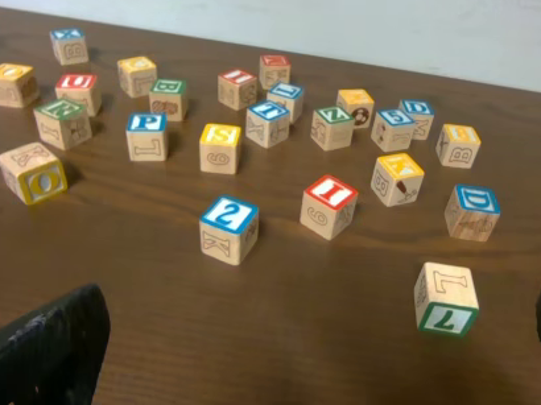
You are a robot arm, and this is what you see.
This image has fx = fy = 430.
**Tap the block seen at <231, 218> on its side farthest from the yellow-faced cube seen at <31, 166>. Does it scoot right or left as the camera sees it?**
left

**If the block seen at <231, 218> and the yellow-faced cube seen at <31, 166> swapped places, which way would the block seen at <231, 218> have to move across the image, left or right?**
left

